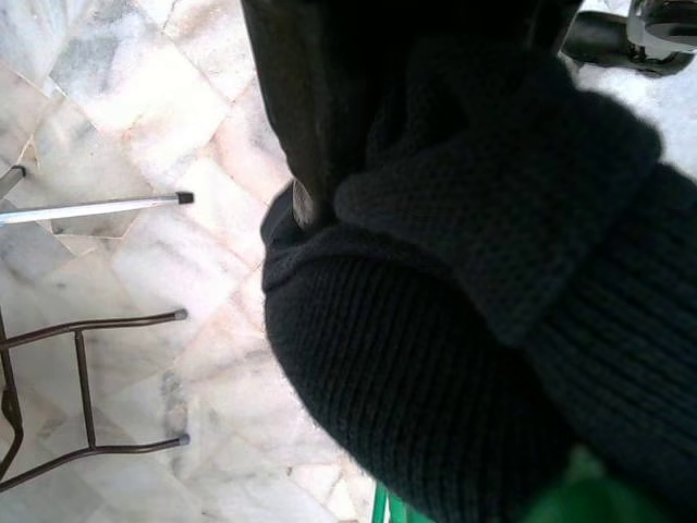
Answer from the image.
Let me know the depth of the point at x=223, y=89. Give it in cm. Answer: 82.7cm
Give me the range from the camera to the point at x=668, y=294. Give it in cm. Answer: 5.5cm
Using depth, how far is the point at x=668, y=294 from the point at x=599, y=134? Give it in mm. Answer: 24mm
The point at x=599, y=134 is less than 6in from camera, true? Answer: Yes
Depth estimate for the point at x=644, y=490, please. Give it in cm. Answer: 6.2cm
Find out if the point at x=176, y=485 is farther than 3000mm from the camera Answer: No
